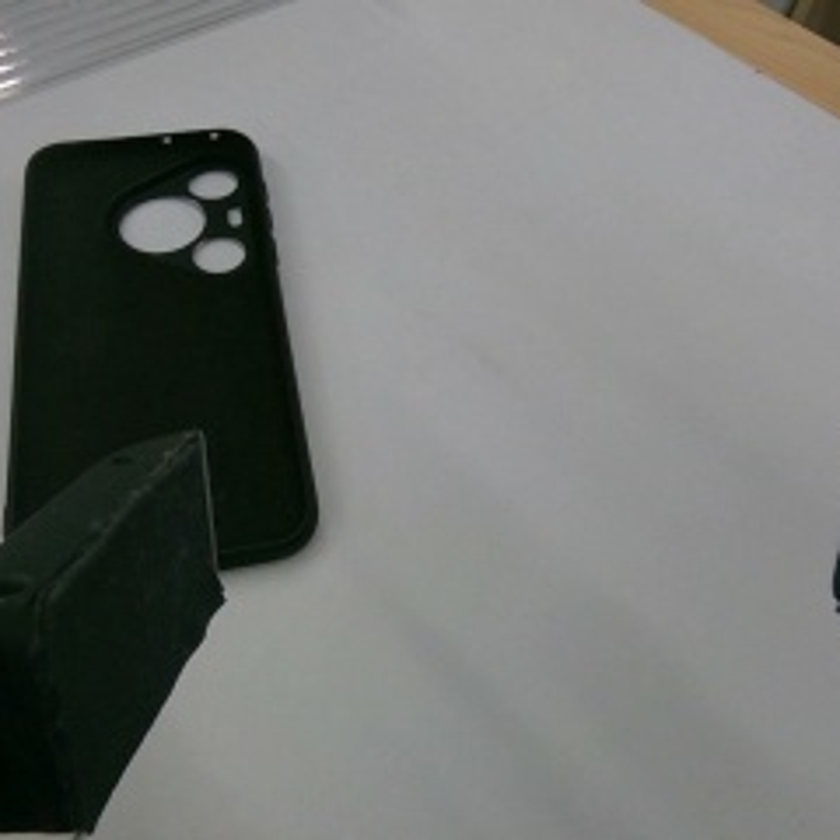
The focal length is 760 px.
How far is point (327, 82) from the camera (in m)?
0.319
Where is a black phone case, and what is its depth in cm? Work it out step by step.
Pixel: (152, 341)
Opposite edges: (19, 348), (288, 348)
Size in pixels = 288 − 19 = 269 px
Real size ≈ 8.1 cm
Distance = focal length × real size ÷ size in pixels = 760 × 8.1 ÷ 269 = 22.9 cm
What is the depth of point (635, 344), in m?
0.256
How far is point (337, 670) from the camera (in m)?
0.188
